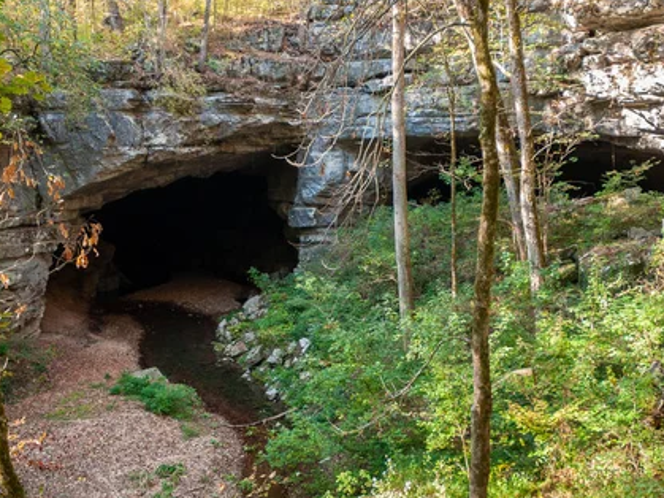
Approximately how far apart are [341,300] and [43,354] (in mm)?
7099

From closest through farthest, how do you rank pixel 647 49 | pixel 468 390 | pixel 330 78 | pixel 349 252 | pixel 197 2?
pixel 330 78, pixel 468 390, pixel 647 49, pixel 349 252, pixel 197 2

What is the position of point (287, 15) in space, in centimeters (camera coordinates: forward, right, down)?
(1874, -140, -747)

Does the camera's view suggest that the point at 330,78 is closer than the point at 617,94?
Yes

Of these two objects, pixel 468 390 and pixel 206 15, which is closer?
pixel 468 390

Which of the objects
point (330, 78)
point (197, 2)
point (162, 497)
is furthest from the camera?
point (197, 2)

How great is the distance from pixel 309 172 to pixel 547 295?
11.4m

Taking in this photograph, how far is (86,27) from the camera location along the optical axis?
16.3 meters

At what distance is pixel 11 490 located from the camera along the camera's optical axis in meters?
3.94

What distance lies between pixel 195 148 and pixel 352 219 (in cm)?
485

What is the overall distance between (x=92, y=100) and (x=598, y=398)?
13.6 m

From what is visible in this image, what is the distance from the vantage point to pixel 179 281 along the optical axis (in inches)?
961

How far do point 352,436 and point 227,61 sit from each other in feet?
40.2

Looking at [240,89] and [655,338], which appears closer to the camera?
[655,338]

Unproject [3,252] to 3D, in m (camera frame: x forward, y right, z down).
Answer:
(14.13, -7.74, 0.10)

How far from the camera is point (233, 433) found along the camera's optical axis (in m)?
11.1

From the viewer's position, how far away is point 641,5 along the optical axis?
1197 cm

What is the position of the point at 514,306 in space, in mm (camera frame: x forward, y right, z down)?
(8701, 2789, 886)

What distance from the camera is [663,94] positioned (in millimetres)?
12298

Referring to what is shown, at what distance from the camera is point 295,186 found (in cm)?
1938

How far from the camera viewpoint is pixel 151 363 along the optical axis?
15381 millimetres

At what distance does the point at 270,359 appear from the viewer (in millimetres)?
14344

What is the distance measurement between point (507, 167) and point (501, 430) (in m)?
4.22
